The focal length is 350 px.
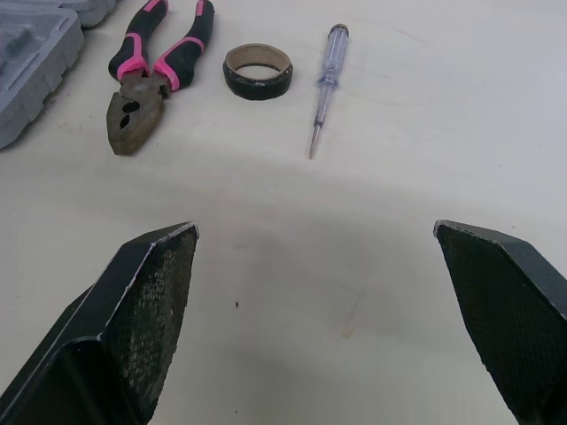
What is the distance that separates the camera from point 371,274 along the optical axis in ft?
0.458

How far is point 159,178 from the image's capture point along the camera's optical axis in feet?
0.551

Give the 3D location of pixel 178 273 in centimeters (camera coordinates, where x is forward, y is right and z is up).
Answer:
(8.4, -2.5, -1.4)

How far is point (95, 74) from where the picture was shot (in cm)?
21.8

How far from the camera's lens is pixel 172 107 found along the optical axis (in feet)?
0.662

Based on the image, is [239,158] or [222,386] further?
[239,158]

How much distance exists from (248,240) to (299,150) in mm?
63

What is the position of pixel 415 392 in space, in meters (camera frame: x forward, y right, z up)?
(0.105, 0.040, -0.054)

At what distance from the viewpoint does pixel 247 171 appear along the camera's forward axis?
0.175 metres

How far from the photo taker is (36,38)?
0.717 ft

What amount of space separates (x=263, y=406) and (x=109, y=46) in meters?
0.248

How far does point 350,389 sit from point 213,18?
250mm

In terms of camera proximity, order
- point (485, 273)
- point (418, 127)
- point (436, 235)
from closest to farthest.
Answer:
point (485, 273), point (436, 235), point (418, 127)

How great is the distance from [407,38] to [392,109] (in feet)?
0.305

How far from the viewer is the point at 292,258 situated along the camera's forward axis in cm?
14.5

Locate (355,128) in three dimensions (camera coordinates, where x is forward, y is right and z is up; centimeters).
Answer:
(19.8, 4.1, 4.8)

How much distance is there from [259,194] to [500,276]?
0.367 ft

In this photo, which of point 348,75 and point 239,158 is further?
point 348,75

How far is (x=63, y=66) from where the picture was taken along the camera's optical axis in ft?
0.692

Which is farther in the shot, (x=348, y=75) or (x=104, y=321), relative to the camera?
(x=348, y=75)

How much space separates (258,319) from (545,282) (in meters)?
0.089

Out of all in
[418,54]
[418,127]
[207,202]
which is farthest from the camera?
[418,54]

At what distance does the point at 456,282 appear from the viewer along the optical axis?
0.092 m
